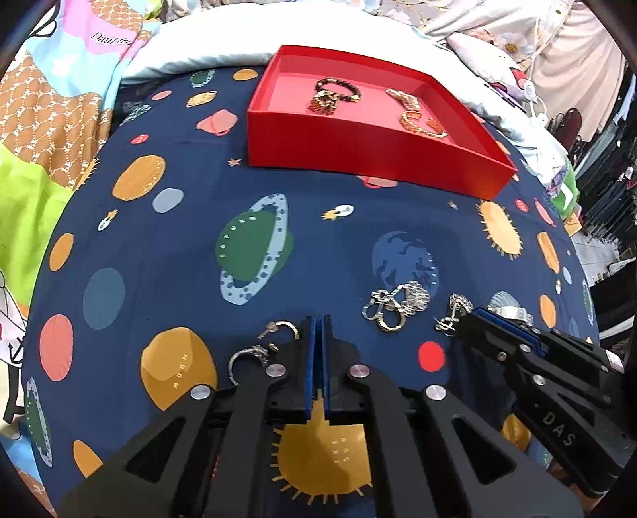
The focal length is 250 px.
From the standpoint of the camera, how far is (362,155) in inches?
6.55

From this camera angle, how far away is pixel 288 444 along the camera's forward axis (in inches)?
3.81

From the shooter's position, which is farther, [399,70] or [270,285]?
[399,70]

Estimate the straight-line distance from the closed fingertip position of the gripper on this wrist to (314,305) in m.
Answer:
0.010

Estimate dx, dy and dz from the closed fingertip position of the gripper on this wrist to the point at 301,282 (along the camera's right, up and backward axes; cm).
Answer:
(-0.9, 2.1, -1.0)

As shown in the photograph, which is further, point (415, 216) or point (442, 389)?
point (415, 216)

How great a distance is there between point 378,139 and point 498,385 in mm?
199

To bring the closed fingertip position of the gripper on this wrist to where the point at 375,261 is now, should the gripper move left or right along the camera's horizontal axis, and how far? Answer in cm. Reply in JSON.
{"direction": "right", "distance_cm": 3.7}

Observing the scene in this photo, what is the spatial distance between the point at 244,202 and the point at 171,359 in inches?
4.36

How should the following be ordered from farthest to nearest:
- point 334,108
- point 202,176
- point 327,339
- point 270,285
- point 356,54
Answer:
point 356,54 > point 334,108 > point 202,176 > point 270,285 > point 327,339

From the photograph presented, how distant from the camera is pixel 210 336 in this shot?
11.6cm

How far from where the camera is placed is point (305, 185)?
17.3 cm

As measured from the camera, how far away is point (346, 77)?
0.294 m

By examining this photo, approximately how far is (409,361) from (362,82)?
37.1 cm

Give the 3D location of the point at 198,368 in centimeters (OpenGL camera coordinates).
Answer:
(-6.2, -5.7, -10.7)

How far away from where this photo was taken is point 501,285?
16.5 cm

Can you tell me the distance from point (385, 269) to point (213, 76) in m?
0.353

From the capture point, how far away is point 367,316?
0.136 meters

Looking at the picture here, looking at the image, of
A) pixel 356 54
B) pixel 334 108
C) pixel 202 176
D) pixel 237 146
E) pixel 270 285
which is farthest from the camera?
pixel 356 54

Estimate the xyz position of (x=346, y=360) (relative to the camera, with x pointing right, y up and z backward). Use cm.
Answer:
(1.1, -3.8, -8.7)

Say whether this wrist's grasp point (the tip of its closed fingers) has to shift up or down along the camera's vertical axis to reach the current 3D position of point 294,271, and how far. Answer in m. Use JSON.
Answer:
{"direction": "up", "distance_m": 0.028}

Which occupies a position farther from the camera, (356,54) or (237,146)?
(356,54)

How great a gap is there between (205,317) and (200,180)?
104 millimetres

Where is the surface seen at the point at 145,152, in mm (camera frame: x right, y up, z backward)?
(-164, 101, -173)

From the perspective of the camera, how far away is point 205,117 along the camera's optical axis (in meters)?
0.206

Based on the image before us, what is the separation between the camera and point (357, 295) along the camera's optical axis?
142mm

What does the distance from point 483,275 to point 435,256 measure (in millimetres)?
49
